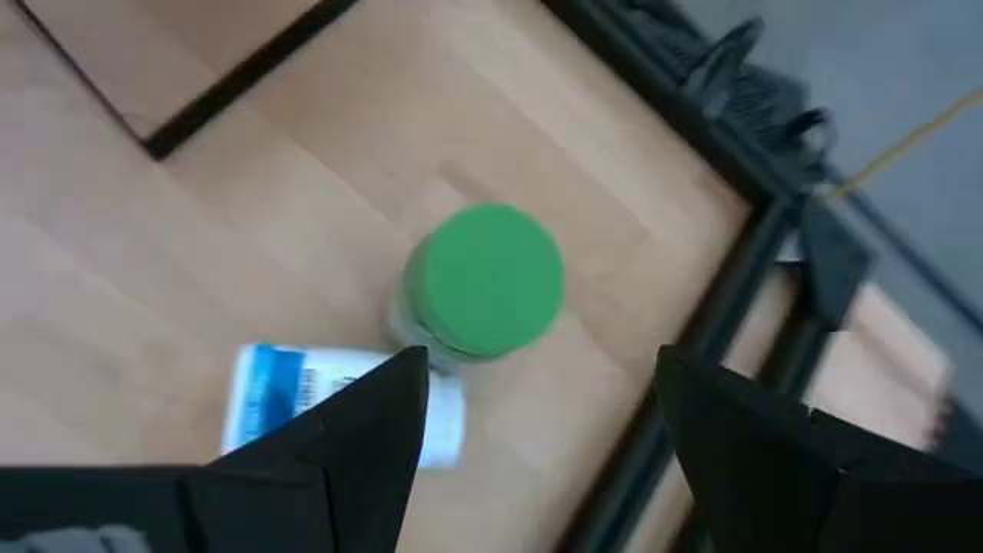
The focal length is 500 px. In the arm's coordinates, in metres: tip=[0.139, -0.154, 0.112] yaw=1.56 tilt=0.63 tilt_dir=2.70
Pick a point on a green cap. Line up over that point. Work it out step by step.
Green cap: pixel (486, 266)
Where the gripper would land: (494, 368)
Error right in the image: about -0.003 m
Error up in the image: about 0.029 m
Image right, in the arm's axes = (cos(yaw), sin(yaw)) = (cos(1.56), sin(1.56)) = (0.011, 1.000)
Image up, in the arm's axes = (-sin(yaw), cos(yaw)) = (-1.000, 0.011)
Move = error right * image right + error up * image up = -0.003 * (0.011, 1.000) + 0.029 * (-1.000, 0.011) = (-0.029, -0.003) m
Goal = tip + move = (0.139, -0.154) + (-0.029, -0.003) = (0.110, -0.157) m
Length of the move = sqrt((-0.029)^2 + (-0.003)^2) = 0.029 m
Lined up before the move (within 0.02 m)? 0.029 >= 0.02, so no
